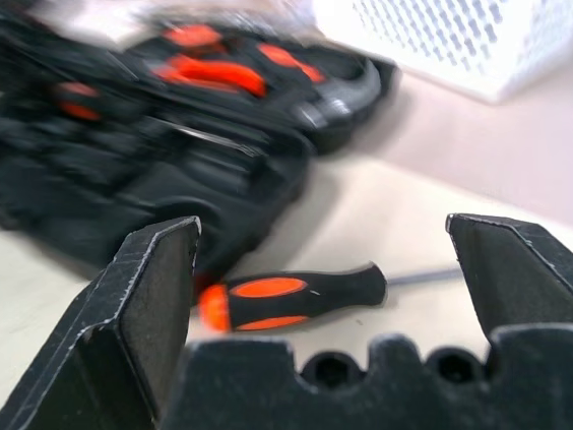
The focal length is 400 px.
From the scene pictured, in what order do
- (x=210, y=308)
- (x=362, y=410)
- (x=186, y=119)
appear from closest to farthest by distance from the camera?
(x=362, y=410) → (x=210, y=308) → (x=186, y=119)

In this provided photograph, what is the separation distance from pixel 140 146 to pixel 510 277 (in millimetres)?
245

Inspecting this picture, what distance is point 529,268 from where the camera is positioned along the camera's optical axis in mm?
69

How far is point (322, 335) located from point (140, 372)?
0.453ft

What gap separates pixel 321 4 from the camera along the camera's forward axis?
406 mm

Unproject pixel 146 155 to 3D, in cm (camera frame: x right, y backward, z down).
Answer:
(-9.2, -26.6, -4.0)

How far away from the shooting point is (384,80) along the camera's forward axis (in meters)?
0.342

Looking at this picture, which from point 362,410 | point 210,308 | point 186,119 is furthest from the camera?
point 186,119

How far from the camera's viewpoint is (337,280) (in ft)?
0.611

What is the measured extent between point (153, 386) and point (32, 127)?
27.3cm

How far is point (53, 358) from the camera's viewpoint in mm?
55

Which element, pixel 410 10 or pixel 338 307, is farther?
pixel 410 10

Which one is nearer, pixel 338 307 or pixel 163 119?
pixel 338 307

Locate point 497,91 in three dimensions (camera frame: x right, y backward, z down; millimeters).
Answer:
(184, -342, -107)

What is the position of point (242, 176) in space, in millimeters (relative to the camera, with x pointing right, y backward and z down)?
(-28, -254, -25)

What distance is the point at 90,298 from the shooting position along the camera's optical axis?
63 millimetres

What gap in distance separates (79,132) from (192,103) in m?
0.080

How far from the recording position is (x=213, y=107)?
0.275 metres

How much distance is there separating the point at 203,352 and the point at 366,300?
0.481 ft

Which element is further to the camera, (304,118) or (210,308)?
(304,118)

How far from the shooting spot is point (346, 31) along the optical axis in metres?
0.394

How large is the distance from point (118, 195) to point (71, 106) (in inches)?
3.67

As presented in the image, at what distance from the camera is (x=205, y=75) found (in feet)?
1.023
